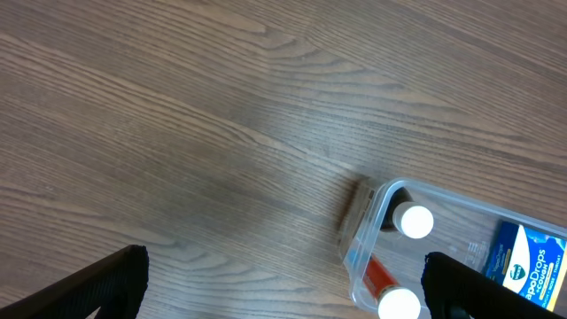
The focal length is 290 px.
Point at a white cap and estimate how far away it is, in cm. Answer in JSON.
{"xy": [399, 301], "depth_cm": 22.9}
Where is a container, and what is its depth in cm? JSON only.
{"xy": [469, 218], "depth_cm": 37.8}
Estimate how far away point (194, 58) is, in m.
0.341
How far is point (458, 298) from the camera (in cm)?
7.7
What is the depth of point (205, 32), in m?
0.340
